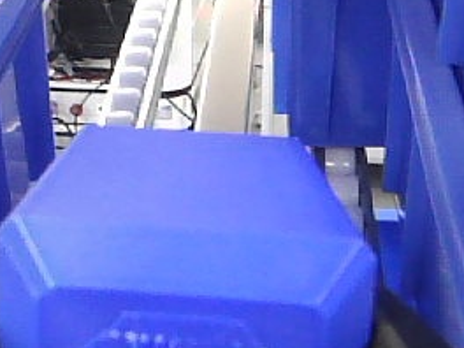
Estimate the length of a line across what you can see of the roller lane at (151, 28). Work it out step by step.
Real size ≈ 4.3 cm
Opposite edges: (129, 24), (172, 33)
Size in the image = √((172 − 129)² + (33 − 24)²) = 44 px
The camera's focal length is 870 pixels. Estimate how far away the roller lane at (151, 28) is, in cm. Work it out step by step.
Distance = focal length × real size ÷ size in the image = 870 × 4.3 ÷ 44 = 85.0 cm
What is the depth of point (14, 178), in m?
0.53
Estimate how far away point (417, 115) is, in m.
0.40
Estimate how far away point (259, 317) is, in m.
0.09
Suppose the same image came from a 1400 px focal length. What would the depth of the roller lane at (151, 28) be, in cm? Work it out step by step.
Distance = focal length × real size ÷ size in the image = 1400 × 4.3 ÷ 44 = 136.8 cm
